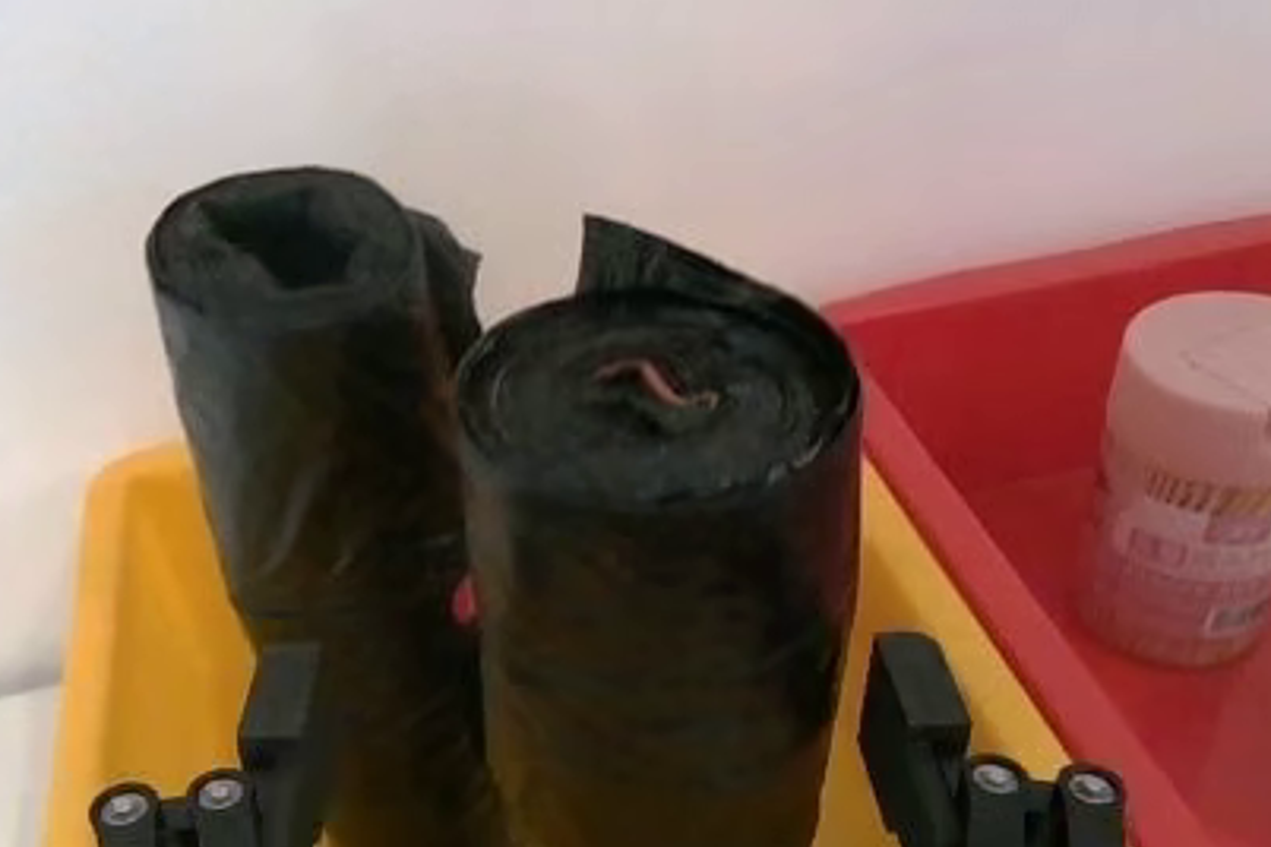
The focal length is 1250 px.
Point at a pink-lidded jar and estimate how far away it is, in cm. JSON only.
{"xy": [1237, 387], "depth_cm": 27.5}
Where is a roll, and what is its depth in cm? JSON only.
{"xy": [317, 301], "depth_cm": 18.2}
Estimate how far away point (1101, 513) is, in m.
0.31
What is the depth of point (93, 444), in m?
0.32
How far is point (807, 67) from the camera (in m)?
0.30
